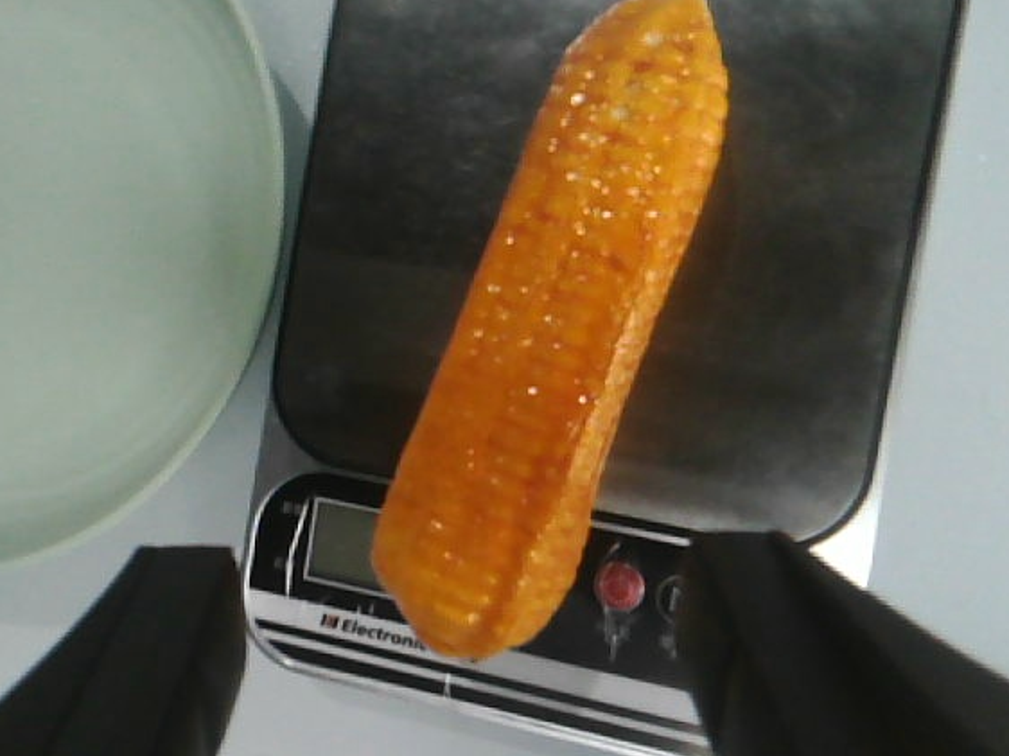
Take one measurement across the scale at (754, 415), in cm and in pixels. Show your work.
Physical size ≈ 13.6 cm
Edges: (289, 274), (891, 373)
Size in pixels = sqrt((891 - 289)^2 + (373 - 274)^2) = 610 px
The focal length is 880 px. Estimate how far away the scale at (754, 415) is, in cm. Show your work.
Depth = focal length * physical size / size in pixels = 880 * 13.6 / 610 = 19.6 cm
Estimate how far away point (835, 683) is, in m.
0.089
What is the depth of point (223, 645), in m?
0.100
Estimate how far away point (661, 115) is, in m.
0.162
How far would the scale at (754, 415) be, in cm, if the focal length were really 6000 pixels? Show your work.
Depth = focal length * physical size / size in pixels = 6000 * 13.6 / 610 = 133.8 cm
